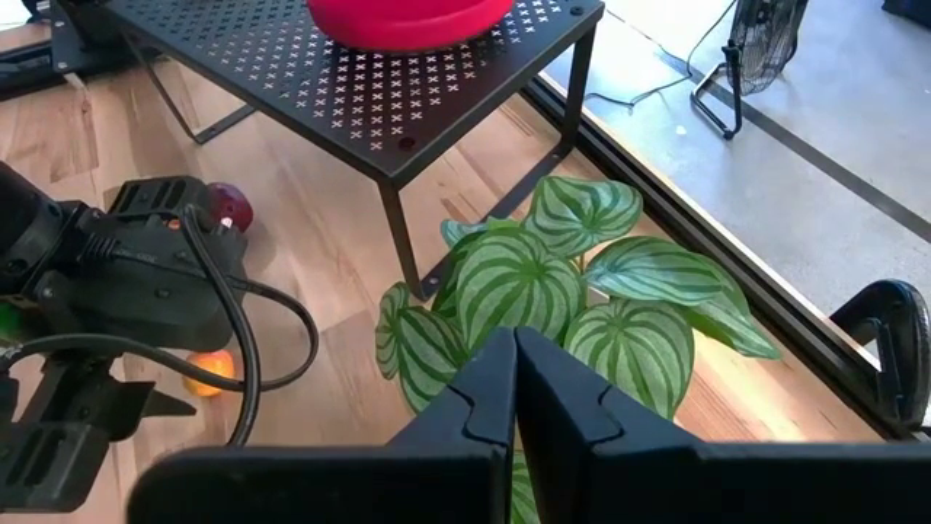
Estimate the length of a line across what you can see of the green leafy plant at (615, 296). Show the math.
Real span ≈ 18.7 cm
Edge pixels: (387, 291), (746, 300)
Span in pixels = √((746 - 387)² + (300 - 291)²) = 359 px
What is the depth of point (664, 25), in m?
2.135
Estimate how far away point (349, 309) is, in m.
0.357
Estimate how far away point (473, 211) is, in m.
0.408
